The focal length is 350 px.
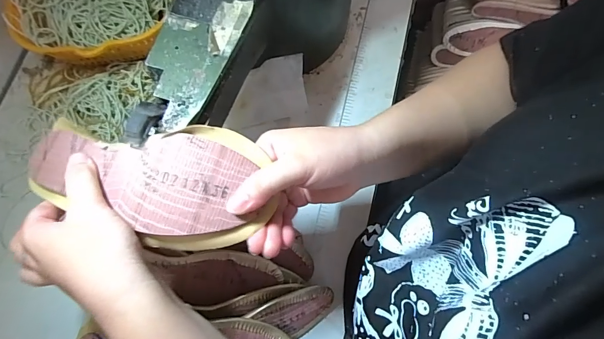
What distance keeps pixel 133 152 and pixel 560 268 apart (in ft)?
0.917

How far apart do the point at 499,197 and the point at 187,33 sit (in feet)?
0.891

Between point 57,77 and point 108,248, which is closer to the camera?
point 108,248

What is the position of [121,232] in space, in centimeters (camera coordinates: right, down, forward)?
(-12.3, 4.3, 24.3)

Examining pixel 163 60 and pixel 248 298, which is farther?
pixel 248 298

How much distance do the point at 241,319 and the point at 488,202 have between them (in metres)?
0.255

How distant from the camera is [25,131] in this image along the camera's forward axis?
0.464 meters

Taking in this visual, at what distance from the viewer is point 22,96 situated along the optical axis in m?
0.480

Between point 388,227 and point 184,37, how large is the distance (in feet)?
0.805

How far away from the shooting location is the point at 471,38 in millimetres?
758

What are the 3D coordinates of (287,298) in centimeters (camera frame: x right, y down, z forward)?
(-1.5, 13.6, 37.3)

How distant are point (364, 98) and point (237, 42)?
234 mm

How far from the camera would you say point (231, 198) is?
26.5 centimetres

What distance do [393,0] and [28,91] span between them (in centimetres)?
53.3

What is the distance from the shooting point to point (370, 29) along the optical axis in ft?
1.704

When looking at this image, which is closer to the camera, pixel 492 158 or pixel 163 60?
pixel 492 158

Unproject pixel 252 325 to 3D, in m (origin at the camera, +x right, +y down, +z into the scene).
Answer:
(-0.049, 0.157, 0.355)

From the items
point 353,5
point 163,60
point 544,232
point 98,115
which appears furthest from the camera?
point 353,5

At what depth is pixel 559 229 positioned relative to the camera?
0.191 metres

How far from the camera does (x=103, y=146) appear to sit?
0.281 m

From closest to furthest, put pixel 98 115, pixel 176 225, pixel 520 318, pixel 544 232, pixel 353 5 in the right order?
pixel 520 318 < pixel 544 232 < pixel 176 225 < pixel 98 115 < pixel 353 5

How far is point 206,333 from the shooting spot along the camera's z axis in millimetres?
251

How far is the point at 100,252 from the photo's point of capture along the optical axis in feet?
0.764
